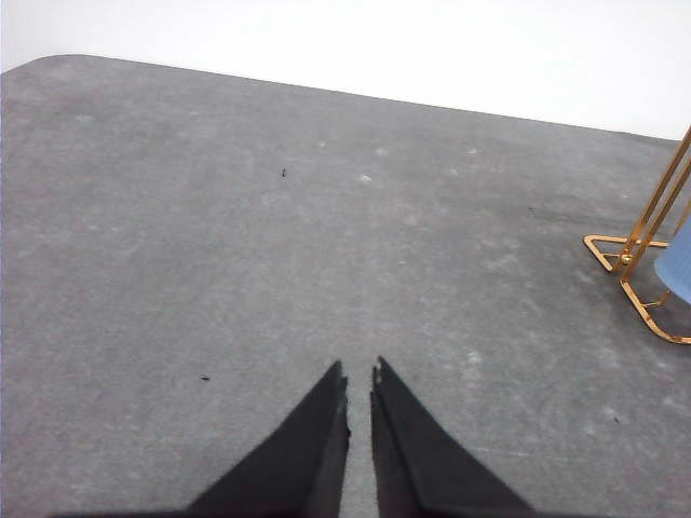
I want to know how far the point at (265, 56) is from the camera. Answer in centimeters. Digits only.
67.1
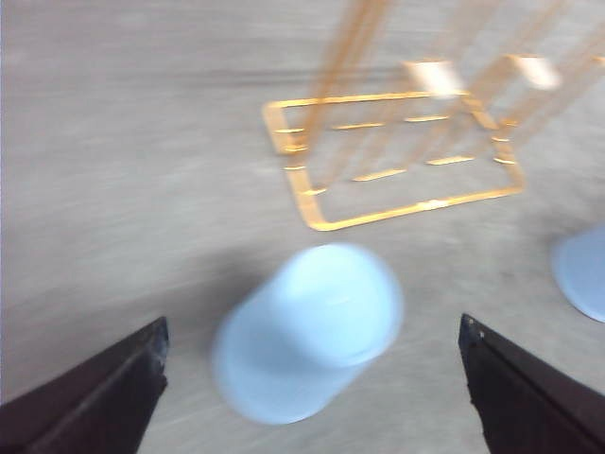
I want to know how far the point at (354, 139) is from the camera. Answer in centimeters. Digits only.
39.6
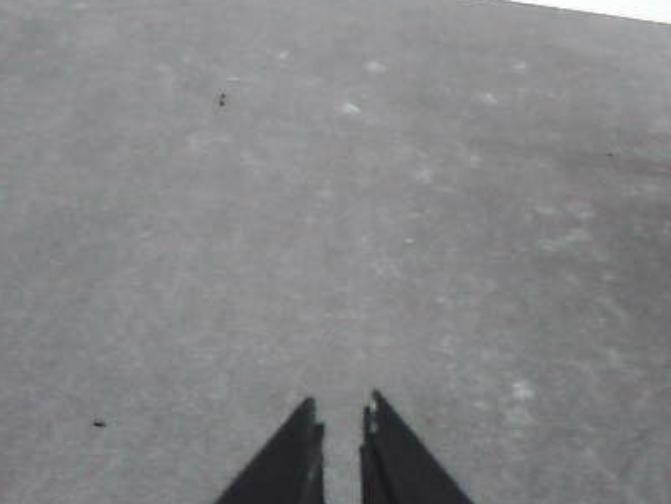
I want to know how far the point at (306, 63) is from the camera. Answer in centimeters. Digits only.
52.2
